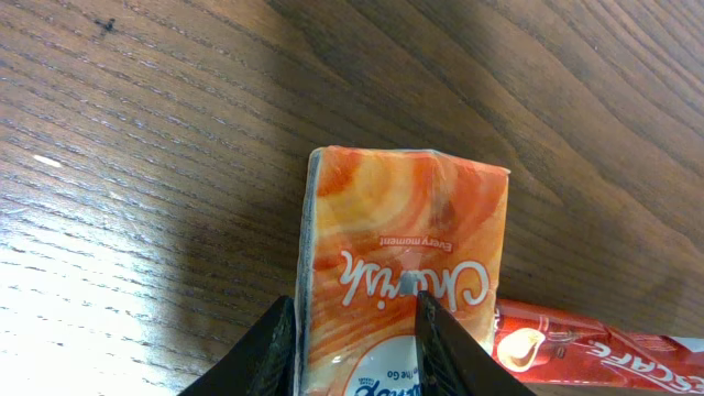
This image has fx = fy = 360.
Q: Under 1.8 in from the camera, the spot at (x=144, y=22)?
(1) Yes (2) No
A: (2)
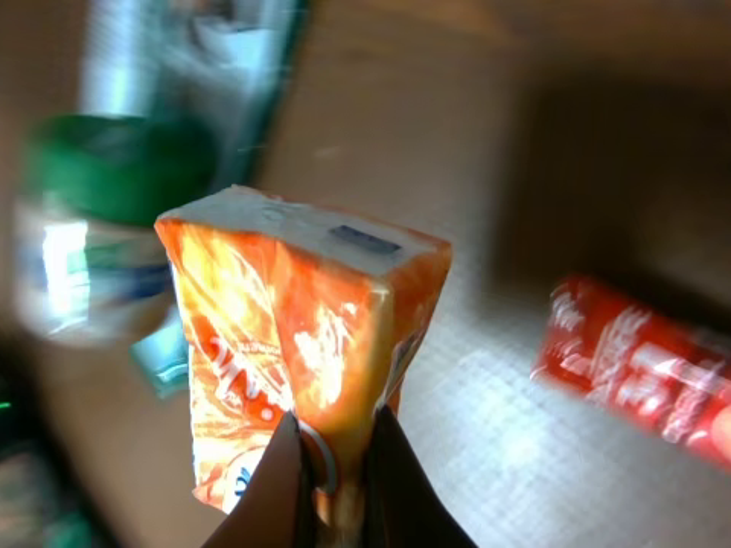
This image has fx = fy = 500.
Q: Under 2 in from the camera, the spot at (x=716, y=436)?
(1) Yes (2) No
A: (2)
